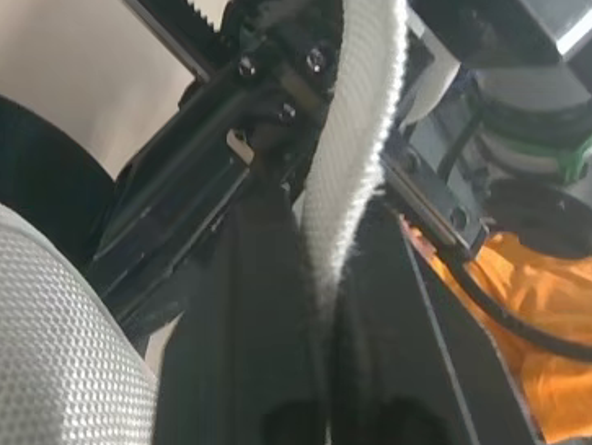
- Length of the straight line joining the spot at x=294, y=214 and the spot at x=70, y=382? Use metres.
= 0.05
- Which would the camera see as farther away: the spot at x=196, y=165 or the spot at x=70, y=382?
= spot at x=196, y=165
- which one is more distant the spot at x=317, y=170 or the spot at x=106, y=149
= spot at x=106, y=149
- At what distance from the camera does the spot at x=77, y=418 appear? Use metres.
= 0.09
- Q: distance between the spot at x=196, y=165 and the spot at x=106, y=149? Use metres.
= 0.08
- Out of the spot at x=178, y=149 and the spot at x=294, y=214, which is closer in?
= spot at x=294, y=214
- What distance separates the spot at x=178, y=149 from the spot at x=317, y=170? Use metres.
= 0.06
